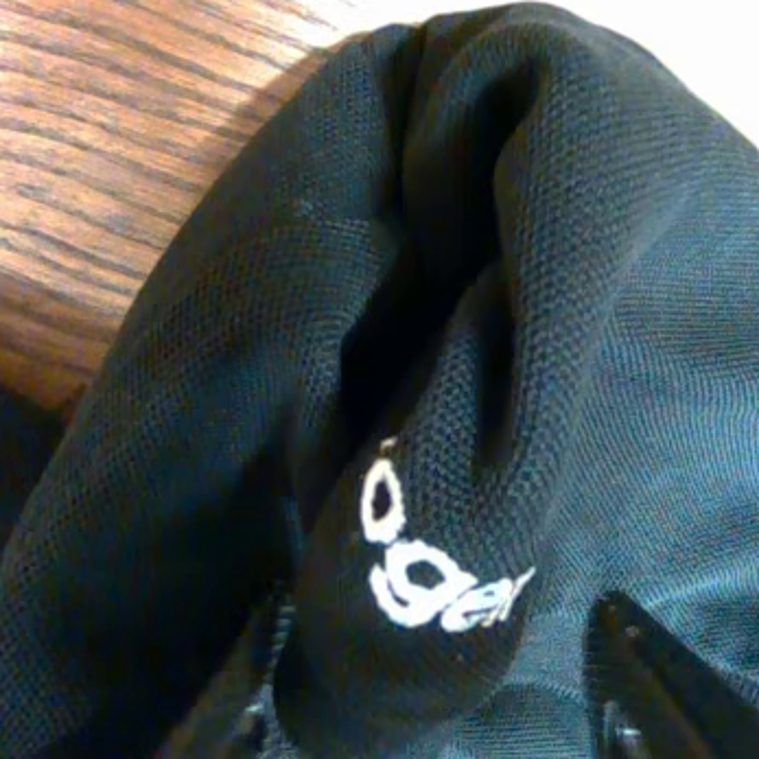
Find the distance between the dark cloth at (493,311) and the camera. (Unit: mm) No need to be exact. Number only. 72
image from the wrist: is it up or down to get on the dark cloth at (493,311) up
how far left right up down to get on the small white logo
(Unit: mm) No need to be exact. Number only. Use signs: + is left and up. -3, 23
